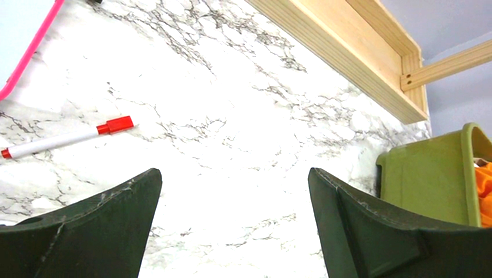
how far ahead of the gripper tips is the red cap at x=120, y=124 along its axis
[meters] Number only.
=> 0.10
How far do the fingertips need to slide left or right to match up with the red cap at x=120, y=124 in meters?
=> left 0.12
